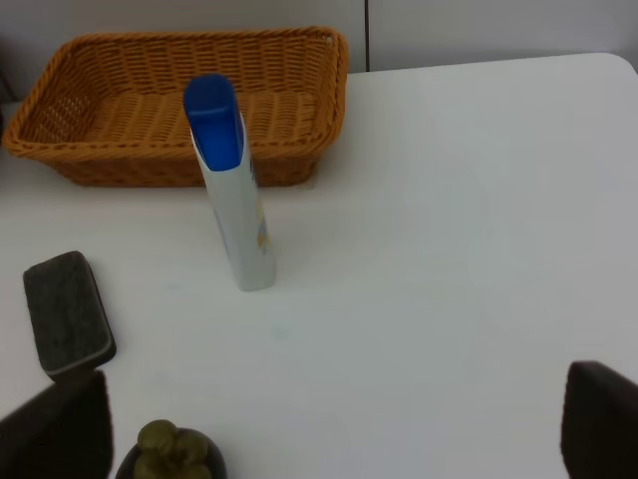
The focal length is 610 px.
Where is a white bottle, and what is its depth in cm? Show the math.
Pixel: (230, 185)
Endpoints: (206, 188), (254, 177)
Apparent span = sqrt((254 - 206)**2 + (188 - 177)**2) = 49 px
Actual span ~ 3.2 cm
Depth = focal length * actual span / apparent span = 610 * 3.2 / 49 = 39.8 cm
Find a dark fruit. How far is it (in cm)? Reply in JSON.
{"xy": [170, 450], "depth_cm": 32.3}
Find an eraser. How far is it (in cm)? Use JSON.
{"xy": [68, 314], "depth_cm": 44.2}
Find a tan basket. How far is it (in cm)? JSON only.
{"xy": [180, 40], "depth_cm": 62.0}
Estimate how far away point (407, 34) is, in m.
0.677
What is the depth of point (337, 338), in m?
0.435
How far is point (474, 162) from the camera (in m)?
0.550
